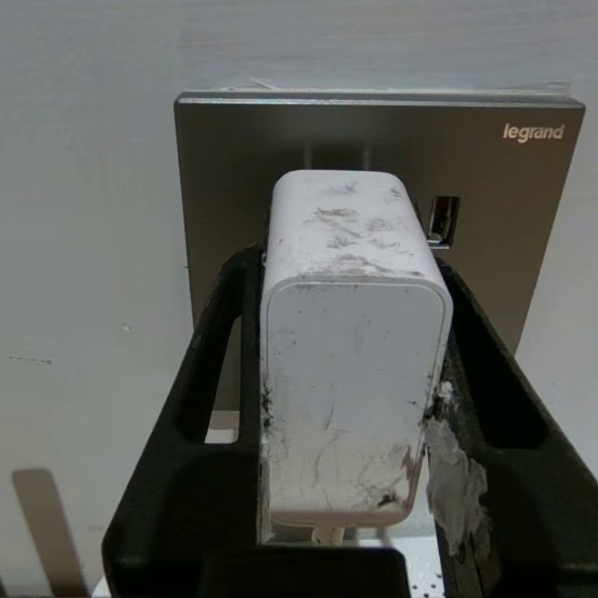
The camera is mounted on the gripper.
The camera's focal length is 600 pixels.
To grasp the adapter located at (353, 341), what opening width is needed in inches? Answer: 1.2 inches
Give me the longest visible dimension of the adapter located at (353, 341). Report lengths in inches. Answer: 2.8 inches
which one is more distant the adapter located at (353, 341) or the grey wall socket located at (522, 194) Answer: The grey wall socket
